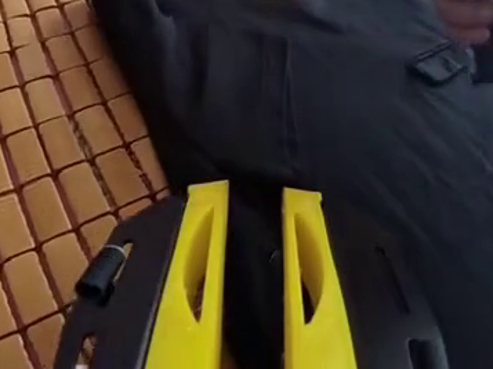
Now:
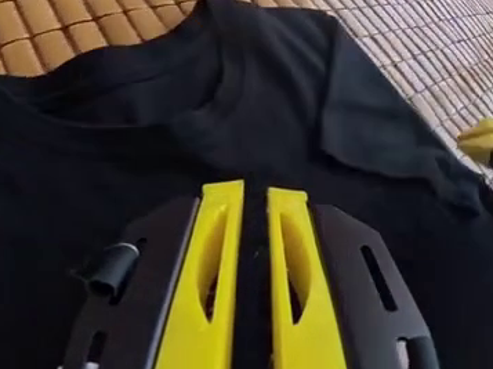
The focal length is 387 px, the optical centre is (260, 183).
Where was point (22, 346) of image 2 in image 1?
[196, 82]
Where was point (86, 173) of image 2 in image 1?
[235, 10]
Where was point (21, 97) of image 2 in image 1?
out of view
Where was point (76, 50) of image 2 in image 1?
out of view
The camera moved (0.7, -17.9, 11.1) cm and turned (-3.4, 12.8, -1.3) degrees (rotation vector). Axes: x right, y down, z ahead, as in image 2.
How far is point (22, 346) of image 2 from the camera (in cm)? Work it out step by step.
Match in image 1: (196, 82)
Lens distortion: too large to triangulate
Depth by eye ≈ 16.3 cm
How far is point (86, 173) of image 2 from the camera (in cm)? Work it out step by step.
Match in image 1: (235, 10)
Lens distortion: too large to triangulate
Depth by eye ≈ 21.3 cm
